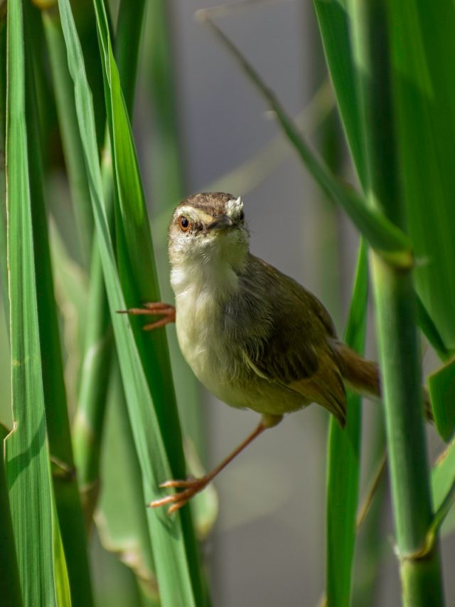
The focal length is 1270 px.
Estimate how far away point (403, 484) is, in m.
0.254
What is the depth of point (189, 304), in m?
0.365
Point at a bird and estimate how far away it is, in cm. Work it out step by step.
Pixel: (249, 329)
Endpoints: (184, 201), (292, 411)
Apparent span = √((292 - 184)² + (411 - 201)²) = 236 px
True span ≈ 6.9 cm
Distance = focal length × true span / apparent span = 1270 × 6.9 / 236 = 37.1 cm
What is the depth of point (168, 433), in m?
0.277
